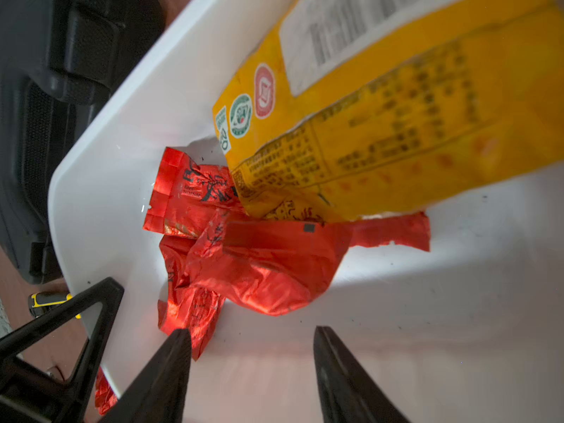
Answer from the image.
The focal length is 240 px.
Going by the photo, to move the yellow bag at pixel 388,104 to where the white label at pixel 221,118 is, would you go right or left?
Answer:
left
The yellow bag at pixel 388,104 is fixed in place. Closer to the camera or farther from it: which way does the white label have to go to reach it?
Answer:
closer
